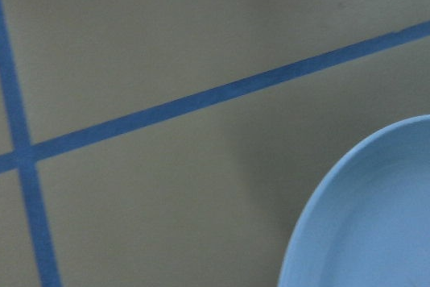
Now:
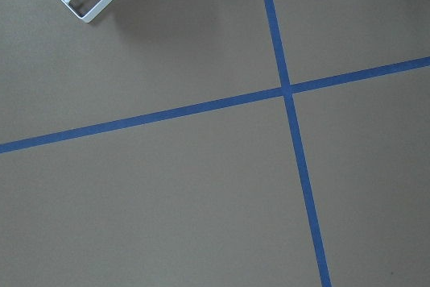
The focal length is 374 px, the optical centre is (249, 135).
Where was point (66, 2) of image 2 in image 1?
out of view
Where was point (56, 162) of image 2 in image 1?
out of view
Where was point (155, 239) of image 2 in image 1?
out of view
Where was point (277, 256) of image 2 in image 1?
out of view
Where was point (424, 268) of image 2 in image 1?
out of view
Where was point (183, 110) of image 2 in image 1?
out of view
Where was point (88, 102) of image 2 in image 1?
out of view
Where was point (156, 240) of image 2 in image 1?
out of view
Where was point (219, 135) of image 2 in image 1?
out of view
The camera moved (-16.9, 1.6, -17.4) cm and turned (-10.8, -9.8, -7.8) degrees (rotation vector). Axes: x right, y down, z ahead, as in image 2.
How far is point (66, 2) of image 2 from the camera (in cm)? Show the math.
In image 1: out of view, so can't triangulate
Depth by eye ≈ 41.8 cm
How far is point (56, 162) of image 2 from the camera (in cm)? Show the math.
In image 1: out of view, so can't triangulate
Depth by eye ≈ 42.9 cm
